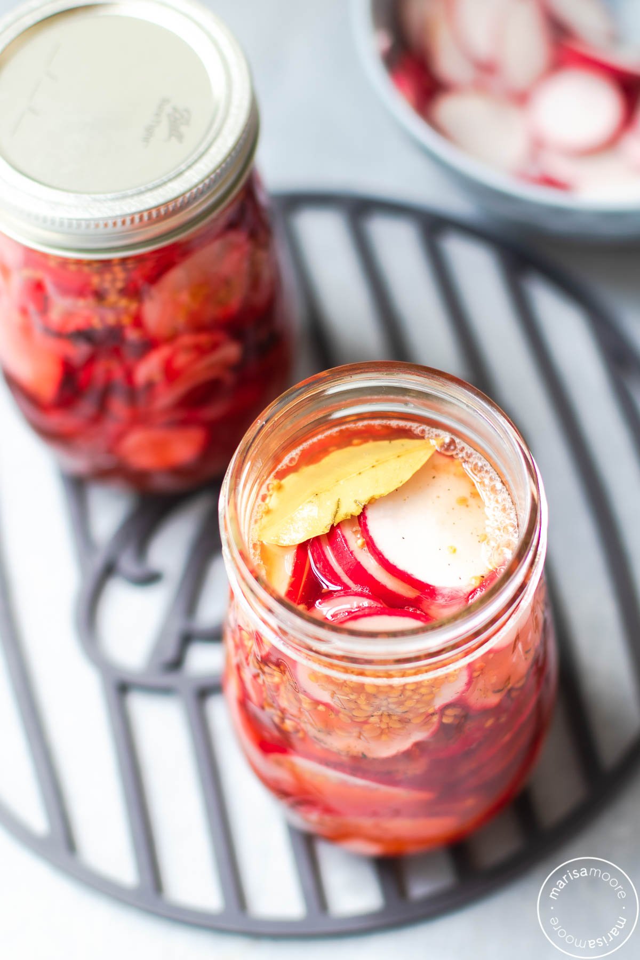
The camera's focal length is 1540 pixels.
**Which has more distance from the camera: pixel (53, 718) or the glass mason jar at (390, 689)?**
I'd go with pixel (53, 718).

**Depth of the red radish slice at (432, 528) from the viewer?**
It's 35.2 centimetres away.

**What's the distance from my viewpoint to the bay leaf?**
Depth: 35.3 centimetres.

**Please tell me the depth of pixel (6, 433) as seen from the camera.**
48.9 centimetres or so.

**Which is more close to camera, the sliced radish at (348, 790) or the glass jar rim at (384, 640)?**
Closer: the glass jar rim

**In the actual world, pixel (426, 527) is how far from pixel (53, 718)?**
Best guess: 15.1 centimetres.

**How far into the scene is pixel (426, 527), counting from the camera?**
Roughly 35.2 centimetres.

